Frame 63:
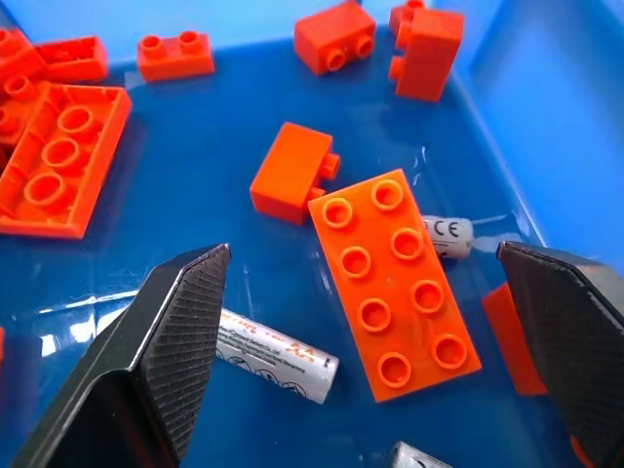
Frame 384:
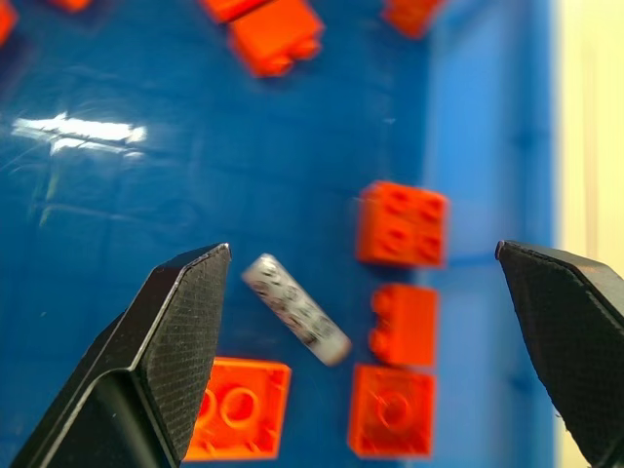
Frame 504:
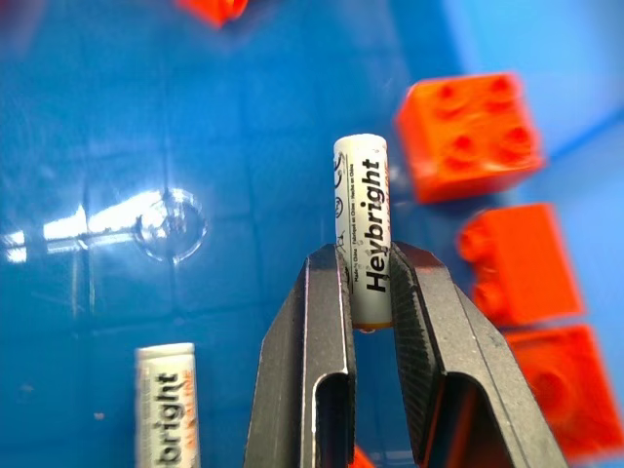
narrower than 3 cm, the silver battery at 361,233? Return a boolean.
True

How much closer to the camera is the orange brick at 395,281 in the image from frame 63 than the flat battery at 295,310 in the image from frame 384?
3.2 cm.

